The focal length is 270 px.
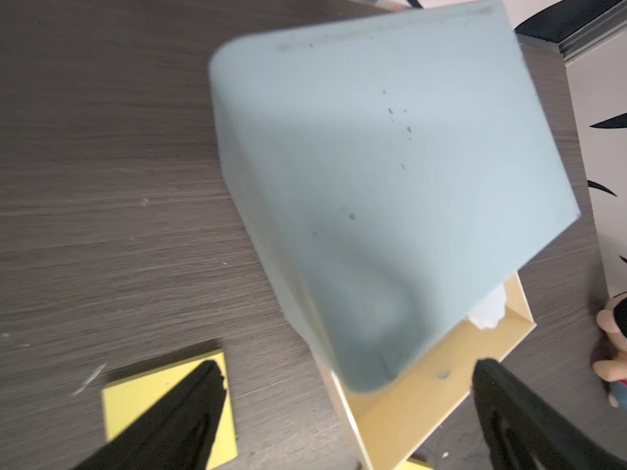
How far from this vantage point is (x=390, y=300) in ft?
0.333

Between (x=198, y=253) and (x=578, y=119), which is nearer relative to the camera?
(x=198, y=253)

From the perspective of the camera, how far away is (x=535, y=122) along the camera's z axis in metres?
0.139

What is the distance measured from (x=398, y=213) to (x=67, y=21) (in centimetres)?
29.7

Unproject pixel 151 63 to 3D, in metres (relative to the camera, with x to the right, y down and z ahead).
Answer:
(-0.138, -0.138, 0.243)

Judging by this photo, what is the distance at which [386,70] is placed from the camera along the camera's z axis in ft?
0.359

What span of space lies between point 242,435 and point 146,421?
0.202m

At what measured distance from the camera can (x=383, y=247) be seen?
102 mm

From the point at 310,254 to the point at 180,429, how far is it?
2.30 inches

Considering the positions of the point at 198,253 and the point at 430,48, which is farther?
the point at 198,253

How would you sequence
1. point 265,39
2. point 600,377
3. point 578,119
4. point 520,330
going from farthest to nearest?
point 578,119 > point 600,377 > point 520,330 > point 265,39

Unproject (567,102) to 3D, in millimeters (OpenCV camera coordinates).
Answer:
(456, -224, 431)

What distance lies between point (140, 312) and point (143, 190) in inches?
3.53

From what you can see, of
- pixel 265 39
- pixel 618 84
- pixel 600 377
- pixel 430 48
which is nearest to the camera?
pixel 265 39

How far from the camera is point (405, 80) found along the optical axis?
0.369 feet

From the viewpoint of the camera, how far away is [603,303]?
1.333 feet

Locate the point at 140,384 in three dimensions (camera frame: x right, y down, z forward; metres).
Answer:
(-0.122, 0.099, 0.211)

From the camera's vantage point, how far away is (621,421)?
394 millimetres

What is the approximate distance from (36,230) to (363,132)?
0.791ft

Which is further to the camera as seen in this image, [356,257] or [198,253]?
[198,253]

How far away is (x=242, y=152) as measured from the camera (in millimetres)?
97

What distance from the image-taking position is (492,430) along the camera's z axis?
82 mm

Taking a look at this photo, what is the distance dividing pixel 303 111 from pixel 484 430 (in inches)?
4.70
